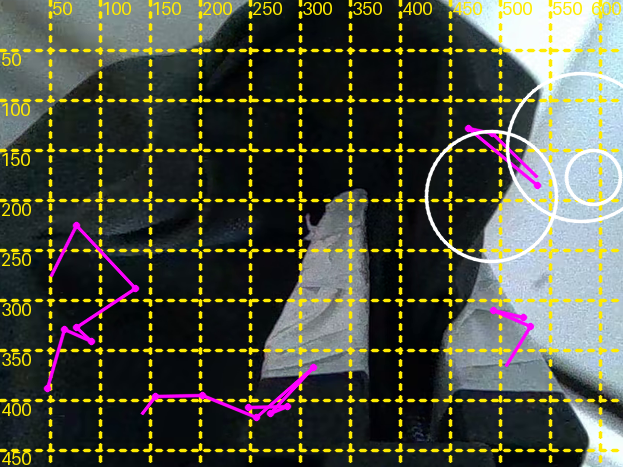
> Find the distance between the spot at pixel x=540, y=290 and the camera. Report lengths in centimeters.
52 cm.
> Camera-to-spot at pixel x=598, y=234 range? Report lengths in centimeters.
51 cm.
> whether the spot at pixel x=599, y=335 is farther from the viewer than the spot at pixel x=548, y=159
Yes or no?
No.
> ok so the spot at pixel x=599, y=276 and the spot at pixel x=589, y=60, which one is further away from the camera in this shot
The spot at pixel x=589, y=60.
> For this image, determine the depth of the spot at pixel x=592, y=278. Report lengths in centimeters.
50 cm.
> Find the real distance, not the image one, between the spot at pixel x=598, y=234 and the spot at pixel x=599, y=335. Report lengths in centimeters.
11 cm.
